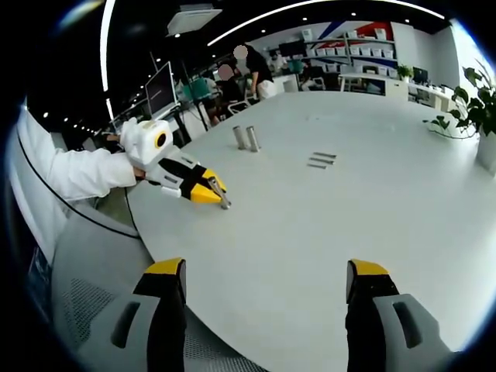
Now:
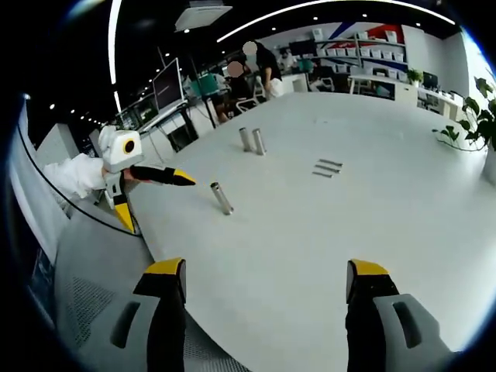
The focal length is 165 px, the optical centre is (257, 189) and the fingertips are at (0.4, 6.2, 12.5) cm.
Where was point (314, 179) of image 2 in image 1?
[309, 171]
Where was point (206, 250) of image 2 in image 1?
[205, 246]
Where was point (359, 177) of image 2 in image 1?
[352, 169]
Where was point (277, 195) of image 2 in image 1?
[273, 189]
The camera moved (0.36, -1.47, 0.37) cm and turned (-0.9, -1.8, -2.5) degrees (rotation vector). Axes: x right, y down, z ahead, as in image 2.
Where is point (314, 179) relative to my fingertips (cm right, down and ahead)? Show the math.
Match in image 1: (309, 171)
Lens distortion: small
With the camera's turn undone = (309, 171) rotated by (0.9, 1.8, 2.5) degrees = (316, 171)
Parallax in y = 171 - 179 = -8 px, too small to triangulate
Depth: about 28.6 cm
Right of the camera: about 10.3 cm
Down from the camera: about -1.9 cm
Offset = (right, down, depth) - fingertips = (10.3, -1.9, 28.6) - (0.4, 6.2, 12.5) = (9.9, -8.1, 16.1) cm
Between the fingers? no
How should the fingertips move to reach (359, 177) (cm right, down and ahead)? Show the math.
Match in image 1: (352, 169)
Lens distortion: too large to triangulate
Depth: about 25.8 cm
Right of the camera: about 18.4 cm
Down from the camera: about -2.2 cm
Offset = (right, down, depth) - fingertips = (18.4, -2.2, 25.8) - (0.4, 6.2, 12.5) = (18.0, -8.4, 13.3) cm
Between the fingers? no
